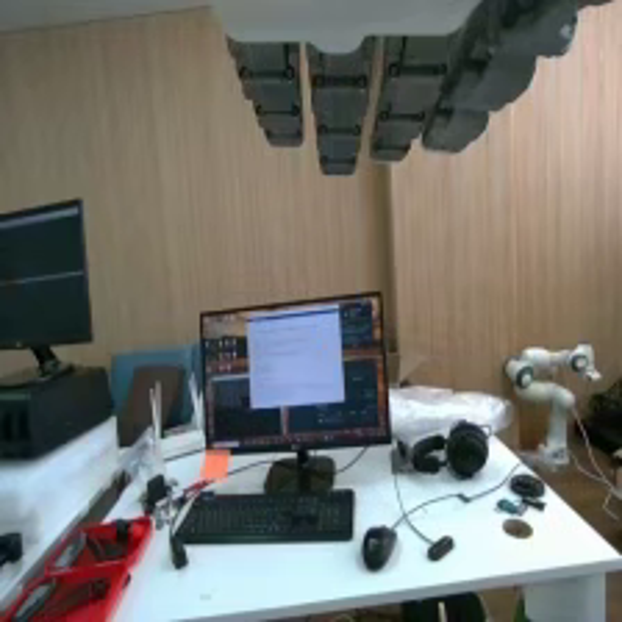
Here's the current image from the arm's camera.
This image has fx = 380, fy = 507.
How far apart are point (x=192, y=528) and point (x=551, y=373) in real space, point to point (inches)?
104.9
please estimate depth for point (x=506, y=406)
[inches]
47.2
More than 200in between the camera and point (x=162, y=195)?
no
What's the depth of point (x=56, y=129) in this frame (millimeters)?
2749
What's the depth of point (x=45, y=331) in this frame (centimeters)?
114.4
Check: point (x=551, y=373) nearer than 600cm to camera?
yes
